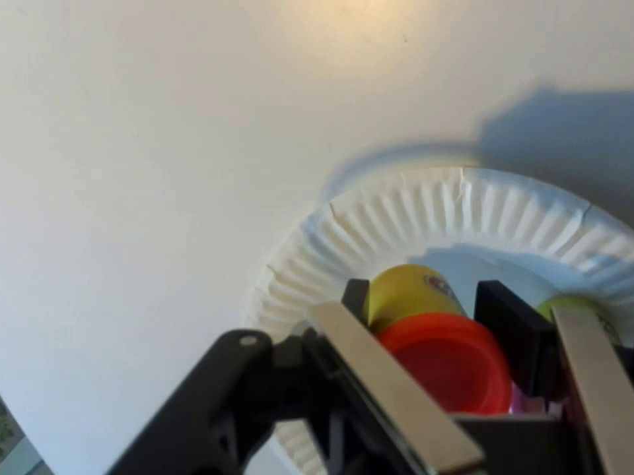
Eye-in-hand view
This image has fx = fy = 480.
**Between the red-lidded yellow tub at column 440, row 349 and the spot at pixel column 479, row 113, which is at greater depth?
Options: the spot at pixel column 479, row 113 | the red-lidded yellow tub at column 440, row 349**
the spot at pixel column 479, row 113

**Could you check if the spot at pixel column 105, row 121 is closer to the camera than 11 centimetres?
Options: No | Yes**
No

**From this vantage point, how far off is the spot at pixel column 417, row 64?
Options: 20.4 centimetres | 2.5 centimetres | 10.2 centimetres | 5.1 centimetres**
20.4 centimetres

